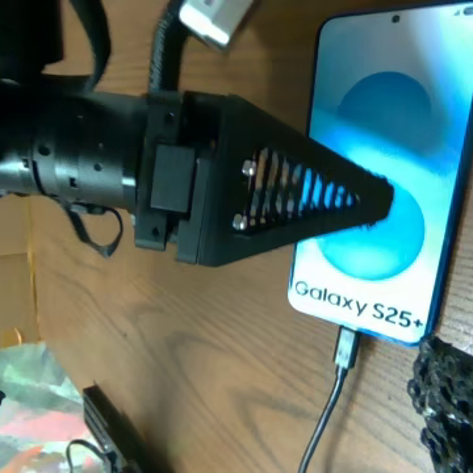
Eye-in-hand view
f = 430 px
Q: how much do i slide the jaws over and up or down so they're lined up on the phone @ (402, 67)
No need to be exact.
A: Go 10 cm right and 6 cm up.
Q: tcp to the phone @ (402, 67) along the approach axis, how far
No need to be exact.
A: 14 cm or so.
